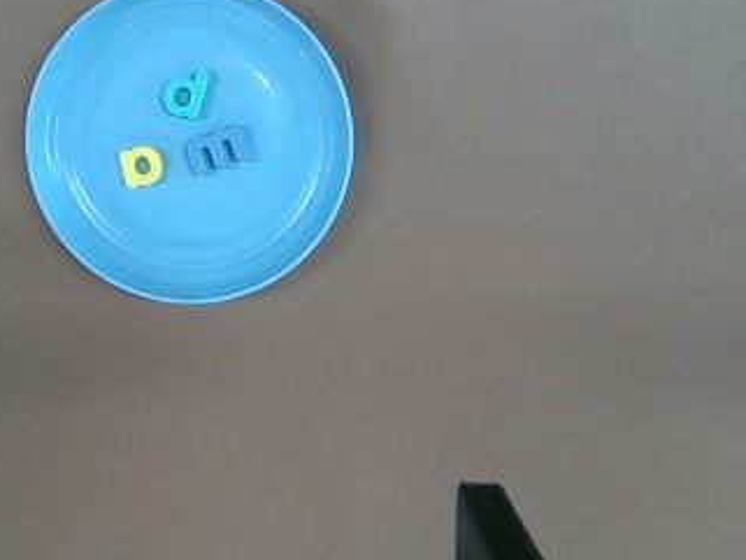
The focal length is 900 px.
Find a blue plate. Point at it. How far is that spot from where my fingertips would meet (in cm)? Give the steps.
Where the fingertips would meet: at (194, 503), depth ≈ 16.4 cm
Blue plate: at (189, 117), depth ≈ 55.7 cm
Forward = object depth − fingertip depth = 55.7 − 16.4 = 39.3 cm
Right of the fingertips ≈ -2.8 cm
Down from the fingertips ≈ -9.1 cm
Straight-line distance = √(forward² + right² + down²) = √(39.3² + (-2.8)² + (-9.1)²) = 40.4 cm
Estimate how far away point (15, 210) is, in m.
0.58
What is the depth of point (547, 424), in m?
0.58
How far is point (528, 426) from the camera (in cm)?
58.5
